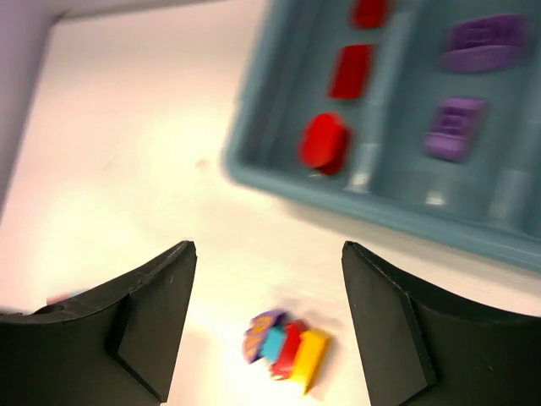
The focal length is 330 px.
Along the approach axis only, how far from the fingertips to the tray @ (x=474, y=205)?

Approximately 12.2 cm.

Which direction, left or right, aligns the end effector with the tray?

Right.

